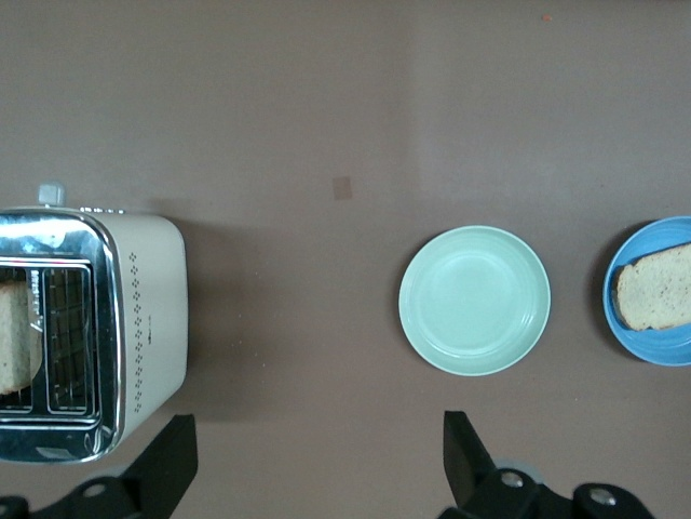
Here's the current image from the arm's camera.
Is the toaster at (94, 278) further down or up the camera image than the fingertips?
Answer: up
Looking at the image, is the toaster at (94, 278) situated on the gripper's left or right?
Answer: left
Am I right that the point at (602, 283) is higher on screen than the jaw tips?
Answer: yes
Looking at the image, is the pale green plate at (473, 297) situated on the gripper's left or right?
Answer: right
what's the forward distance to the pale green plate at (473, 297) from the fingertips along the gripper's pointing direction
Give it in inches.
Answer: roughly 16 in
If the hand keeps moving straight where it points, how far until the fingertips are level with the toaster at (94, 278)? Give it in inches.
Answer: roughly 9 in
